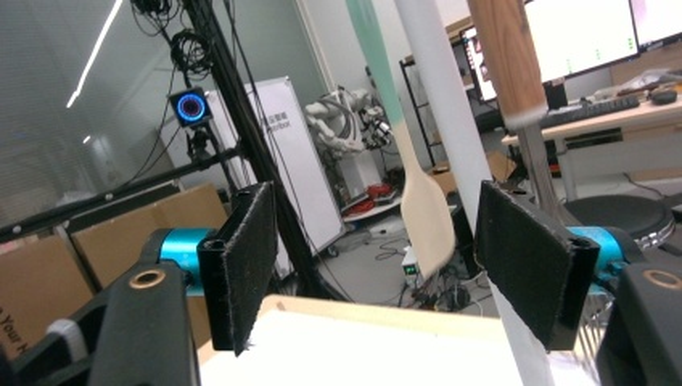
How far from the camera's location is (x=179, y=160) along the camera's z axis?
2.621m

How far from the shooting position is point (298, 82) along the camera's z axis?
11.201ft

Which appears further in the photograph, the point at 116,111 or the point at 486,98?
the point at 116,111

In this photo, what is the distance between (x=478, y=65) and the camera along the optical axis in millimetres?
1633

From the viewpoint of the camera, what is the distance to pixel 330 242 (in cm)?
275.4

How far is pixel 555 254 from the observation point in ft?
0.229

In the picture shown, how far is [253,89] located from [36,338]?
1.458m

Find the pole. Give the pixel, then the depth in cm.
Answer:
[451,121], 19.1 cm

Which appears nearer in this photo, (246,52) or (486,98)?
(486,98)

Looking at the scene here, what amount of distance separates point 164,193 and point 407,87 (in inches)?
88.14

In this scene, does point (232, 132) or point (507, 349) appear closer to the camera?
point (507, 349)

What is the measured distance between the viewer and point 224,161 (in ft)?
4.870

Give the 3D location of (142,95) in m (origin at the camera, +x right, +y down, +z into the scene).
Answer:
(-1.488, -0.722, 2.599)

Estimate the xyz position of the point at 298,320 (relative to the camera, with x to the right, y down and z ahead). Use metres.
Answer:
(-0.082, 0.245, 0.667)

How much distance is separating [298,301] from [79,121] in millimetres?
2374

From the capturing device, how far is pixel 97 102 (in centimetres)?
239.8

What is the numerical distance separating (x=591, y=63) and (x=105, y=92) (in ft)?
9.361

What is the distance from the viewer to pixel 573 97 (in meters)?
1.724
